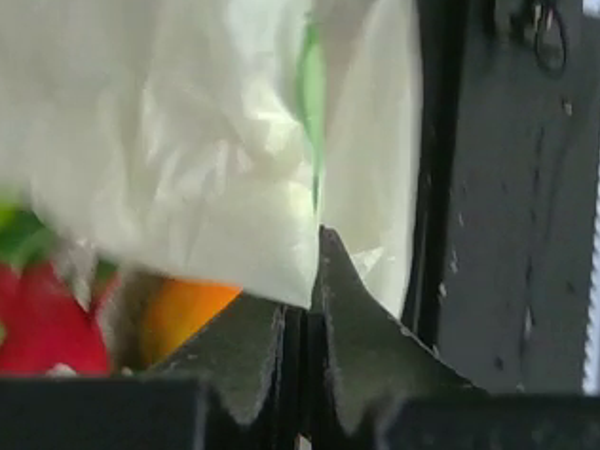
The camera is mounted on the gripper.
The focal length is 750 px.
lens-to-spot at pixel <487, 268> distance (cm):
42.0
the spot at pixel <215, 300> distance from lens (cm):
28.2
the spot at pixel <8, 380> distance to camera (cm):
3.6
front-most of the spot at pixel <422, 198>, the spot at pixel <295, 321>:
spot at pixel <295, 321>
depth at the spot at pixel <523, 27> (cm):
41.6
